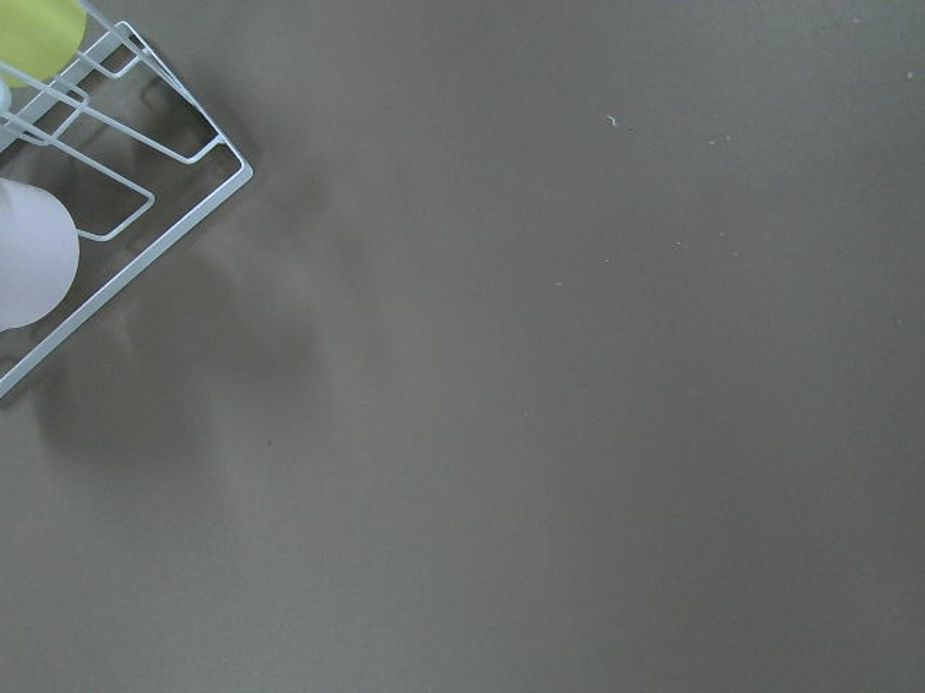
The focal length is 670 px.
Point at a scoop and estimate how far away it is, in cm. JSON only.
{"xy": [39, 246], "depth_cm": 32.4}
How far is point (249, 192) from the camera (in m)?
0.43
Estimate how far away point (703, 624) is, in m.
0.39
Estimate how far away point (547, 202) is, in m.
0.41
